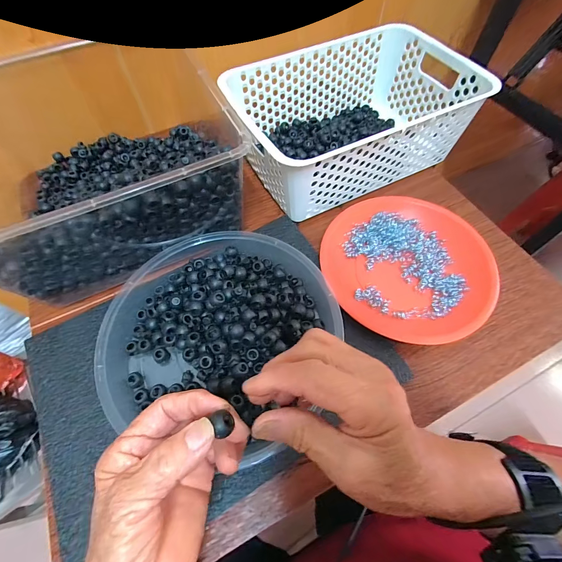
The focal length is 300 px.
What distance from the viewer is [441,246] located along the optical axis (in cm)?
37.6

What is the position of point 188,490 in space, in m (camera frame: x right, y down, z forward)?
(-0.061, 0.139, 0.199)

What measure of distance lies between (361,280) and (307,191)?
0.124 metres

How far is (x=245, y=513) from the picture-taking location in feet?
0.850

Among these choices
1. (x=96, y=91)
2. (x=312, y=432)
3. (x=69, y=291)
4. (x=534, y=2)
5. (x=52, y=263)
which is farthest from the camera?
(x=534, y=2)

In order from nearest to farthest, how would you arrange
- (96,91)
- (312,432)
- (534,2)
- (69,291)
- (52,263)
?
(312,432), (52,263), (69,291), (96,91), (534,2)

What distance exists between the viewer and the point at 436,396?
30.1 cm

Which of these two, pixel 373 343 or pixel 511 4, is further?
pixel 511 4

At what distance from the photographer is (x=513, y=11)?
1.764 feet

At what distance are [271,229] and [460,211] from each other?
0.883 feet

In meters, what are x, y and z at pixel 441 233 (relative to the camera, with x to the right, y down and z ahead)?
(0.204, -0.061, 0.380)

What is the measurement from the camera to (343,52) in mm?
437

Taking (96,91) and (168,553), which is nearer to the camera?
(168,553)

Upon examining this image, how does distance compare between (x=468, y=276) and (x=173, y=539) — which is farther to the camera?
(x=468, y=276)

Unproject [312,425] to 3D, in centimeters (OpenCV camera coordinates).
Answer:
(1.8, 8.3, 17.1)

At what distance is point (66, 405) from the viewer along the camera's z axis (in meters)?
0.295

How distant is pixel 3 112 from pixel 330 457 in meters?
0.586

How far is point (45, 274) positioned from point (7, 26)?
0.322m

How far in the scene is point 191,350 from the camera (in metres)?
0.305

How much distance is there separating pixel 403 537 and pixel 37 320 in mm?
443

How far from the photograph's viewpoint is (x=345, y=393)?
0.510ft

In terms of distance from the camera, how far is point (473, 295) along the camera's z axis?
1.087ft

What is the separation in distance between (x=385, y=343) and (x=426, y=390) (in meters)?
0.060
